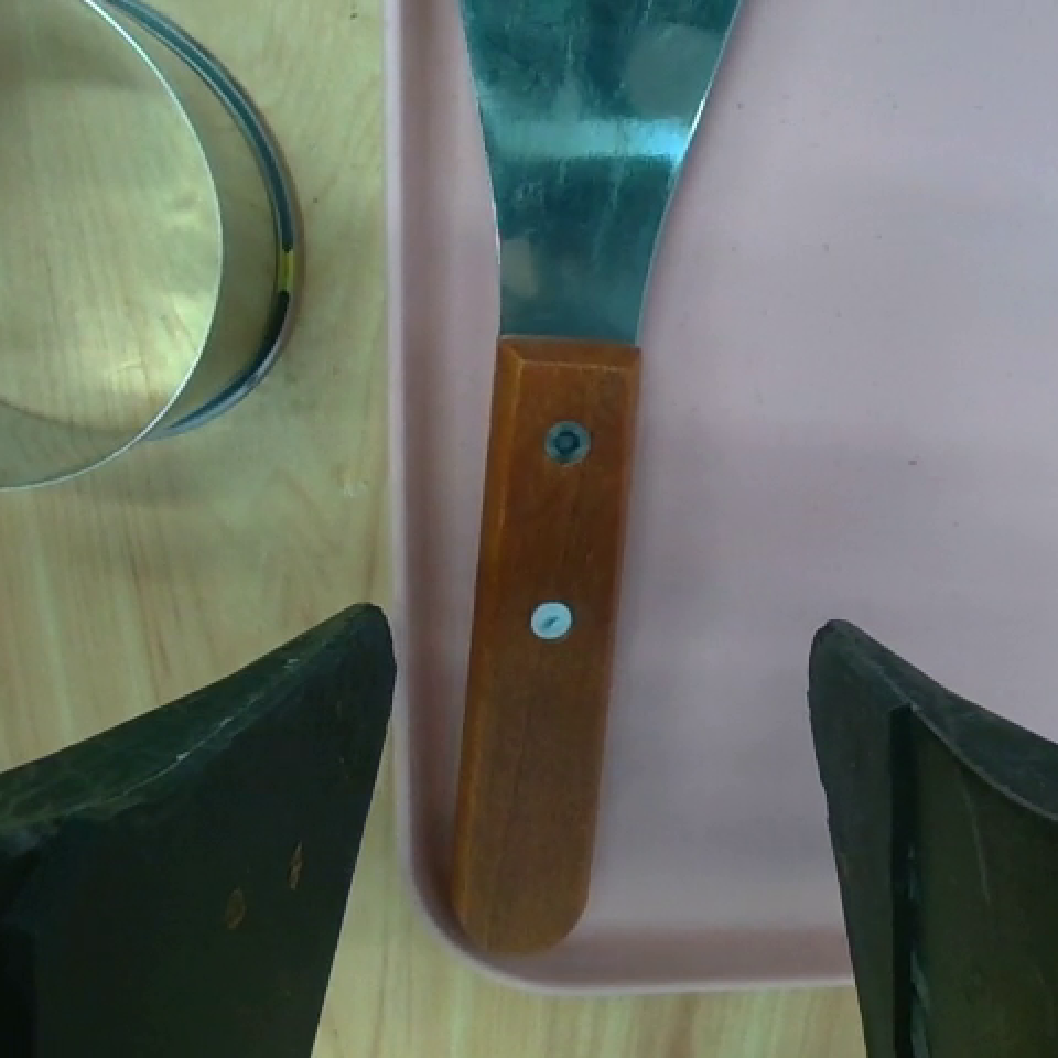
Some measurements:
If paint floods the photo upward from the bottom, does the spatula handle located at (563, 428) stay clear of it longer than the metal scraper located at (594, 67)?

no

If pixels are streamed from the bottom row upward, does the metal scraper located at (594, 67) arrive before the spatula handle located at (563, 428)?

no

